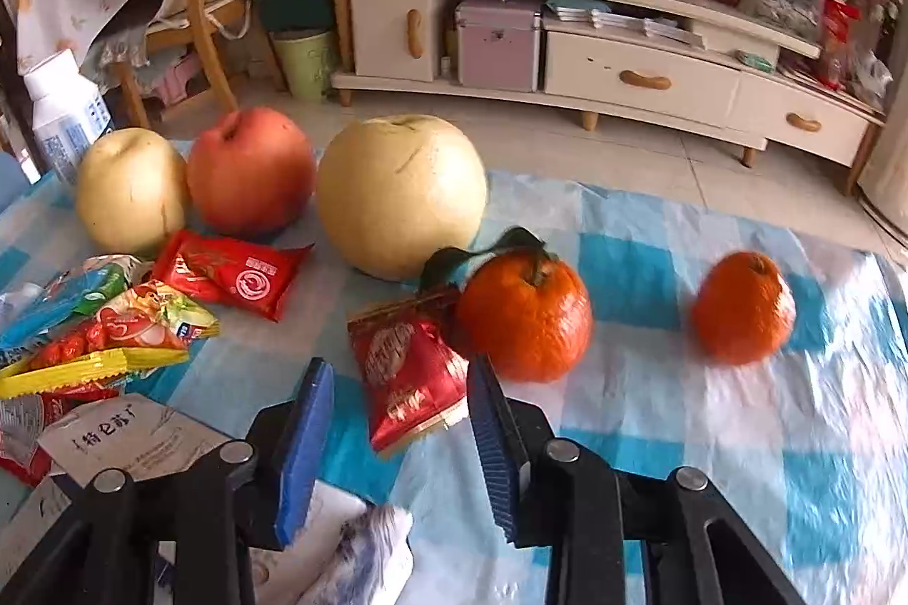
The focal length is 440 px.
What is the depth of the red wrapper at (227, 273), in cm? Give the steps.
True size ≈ 3.3 cm
Edge pixels: (219, 303), (237, 239)
Size in the image = √((237 - 219)² + (303 - 239)²) = 66 px
Distance from the camera = focal length · true size / size in the image = 440 · 3.3 / 66 = 22.0 cm
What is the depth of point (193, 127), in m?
1.440
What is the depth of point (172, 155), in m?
0.234
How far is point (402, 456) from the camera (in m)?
0.155
